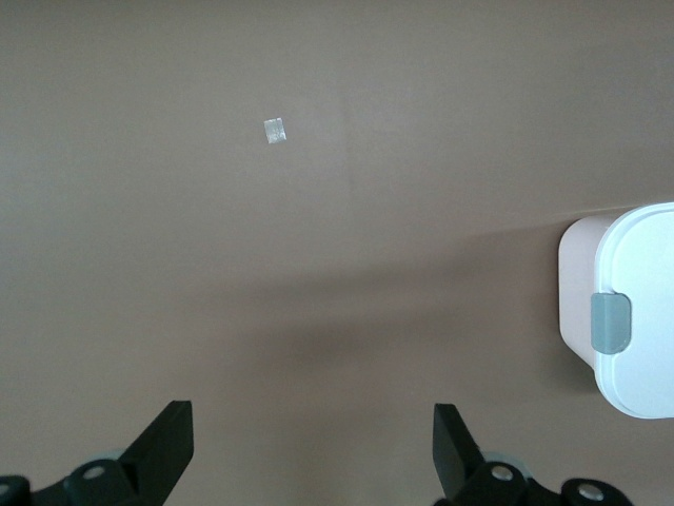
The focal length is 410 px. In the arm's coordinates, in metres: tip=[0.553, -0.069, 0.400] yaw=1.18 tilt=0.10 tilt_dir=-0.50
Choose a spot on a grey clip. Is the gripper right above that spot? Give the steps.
Grey clip: pixel (612, 308)
Spot straight below the gripper: (335, 248)
Error right in the picture ≈ 0.287 m
Error up in the picture ≈ -0.043 m
Picture right, in the arm's axes = (cos(yaw), sin(yaw)) = (cos(1.18), sin(1.18)) = (0.381, 0.925)
Picture up, in the arm's axes = (-sin(yaw), cos(yaw)) = (-0.925, 0.381)
Move = error right × picture right + error up × picture up = 0.287 × (0.381, 0.925) + (-0.043) × (-0.925, 0.381) = (0.149, 0.249) m
Goal = tip + move = (0.553, -0.069) + (0.149, 0.249) = (0.702, 0.180) m
Distance to move = √(0.149² + 0.249²) = 0.290 m
Lined up (within 0.02 m)? 0.290 ≥ 0.02, so no
